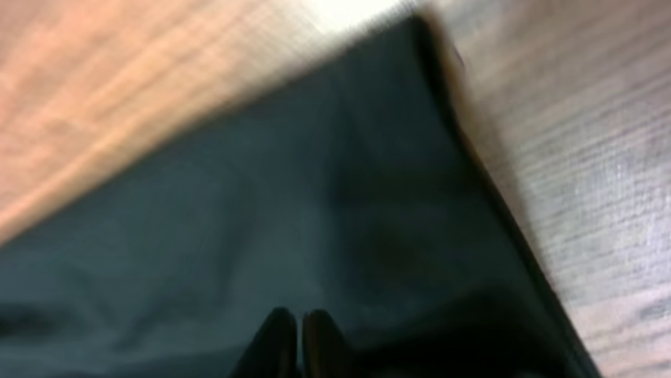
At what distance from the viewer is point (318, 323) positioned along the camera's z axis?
0.08 meters

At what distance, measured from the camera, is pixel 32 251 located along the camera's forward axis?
19.7cm

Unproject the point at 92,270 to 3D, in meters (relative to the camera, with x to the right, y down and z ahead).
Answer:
(-0.108, 0.036, 0.190)

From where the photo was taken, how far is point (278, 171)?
137 millimetres

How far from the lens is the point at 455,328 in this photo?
5.80 inches

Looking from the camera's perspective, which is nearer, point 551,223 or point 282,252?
point 551,223

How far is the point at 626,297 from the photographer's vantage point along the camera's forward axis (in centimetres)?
13.0

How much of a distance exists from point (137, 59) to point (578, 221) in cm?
13.6

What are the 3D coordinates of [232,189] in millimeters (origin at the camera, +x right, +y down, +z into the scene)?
(-35, 0, 146)

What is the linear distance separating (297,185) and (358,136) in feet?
0.09

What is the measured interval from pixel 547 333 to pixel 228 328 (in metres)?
0.11

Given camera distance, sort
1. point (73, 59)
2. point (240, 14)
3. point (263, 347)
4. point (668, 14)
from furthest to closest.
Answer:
1. point (73, 59)
2. point (240, 14)
3. point (668, 14)
4. point (263, 347)

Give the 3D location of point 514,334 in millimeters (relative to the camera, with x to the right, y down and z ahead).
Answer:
(55, 45, 144)

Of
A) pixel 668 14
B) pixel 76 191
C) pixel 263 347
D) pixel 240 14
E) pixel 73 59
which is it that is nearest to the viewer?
pixel 263 347

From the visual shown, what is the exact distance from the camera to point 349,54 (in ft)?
0.38

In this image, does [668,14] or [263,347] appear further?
[668,14]

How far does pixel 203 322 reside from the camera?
180 millimetres

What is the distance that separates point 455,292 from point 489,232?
2.4 cm

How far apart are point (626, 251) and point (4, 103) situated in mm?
213

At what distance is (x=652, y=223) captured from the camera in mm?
118

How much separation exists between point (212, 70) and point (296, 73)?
0.087ft

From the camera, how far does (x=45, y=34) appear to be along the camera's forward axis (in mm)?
139

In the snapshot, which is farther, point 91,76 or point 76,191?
point 76,191
